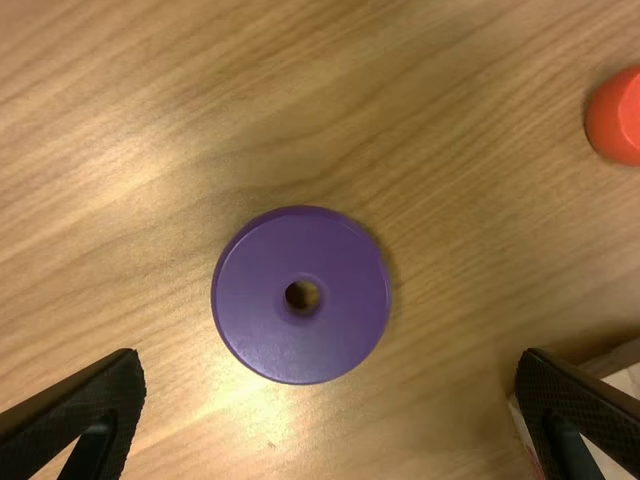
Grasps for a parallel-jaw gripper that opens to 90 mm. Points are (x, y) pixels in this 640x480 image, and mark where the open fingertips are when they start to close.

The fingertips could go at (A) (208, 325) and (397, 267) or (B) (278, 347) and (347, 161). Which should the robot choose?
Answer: A

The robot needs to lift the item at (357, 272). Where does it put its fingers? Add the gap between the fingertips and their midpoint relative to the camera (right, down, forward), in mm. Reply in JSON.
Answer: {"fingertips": [[201, 292], [401, 291]], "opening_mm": 90, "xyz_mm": [-9, 24, 176]}

